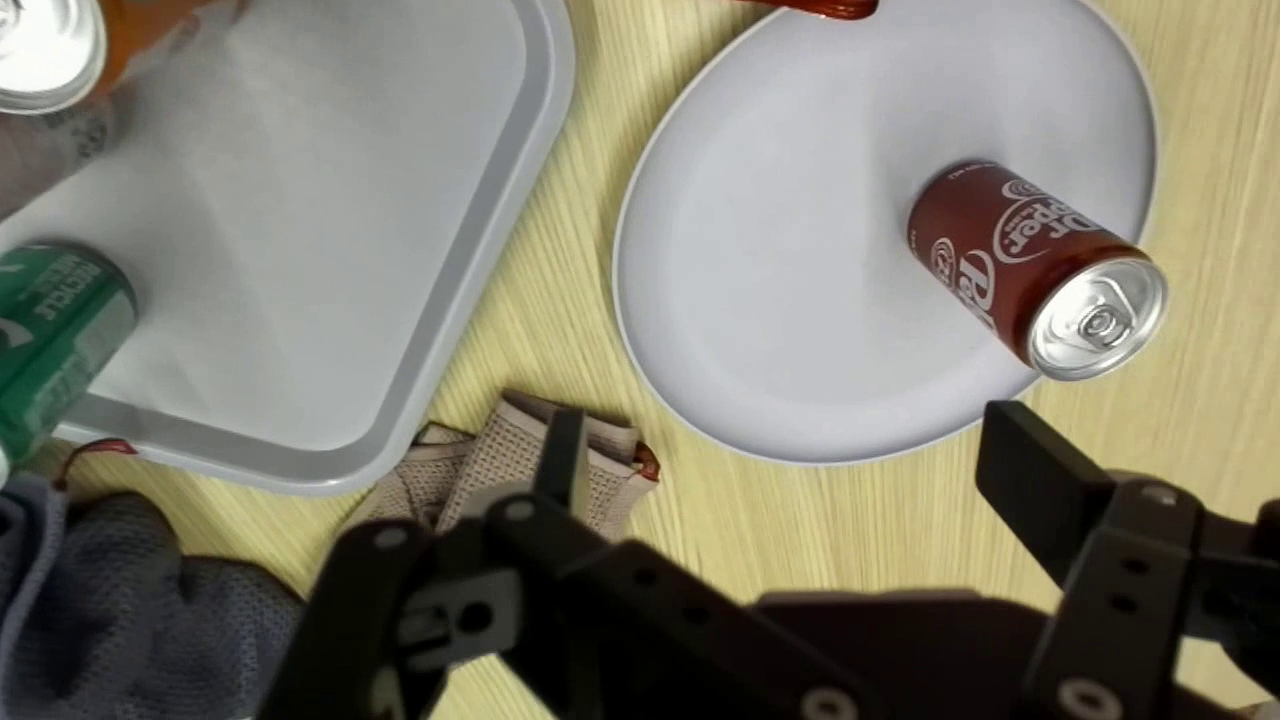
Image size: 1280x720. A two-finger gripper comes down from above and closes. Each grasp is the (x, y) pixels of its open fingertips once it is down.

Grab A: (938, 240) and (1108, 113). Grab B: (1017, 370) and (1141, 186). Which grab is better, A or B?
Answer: B

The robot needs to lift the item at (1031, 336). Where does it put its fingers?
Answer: [[974, 349], [1134, 209]]

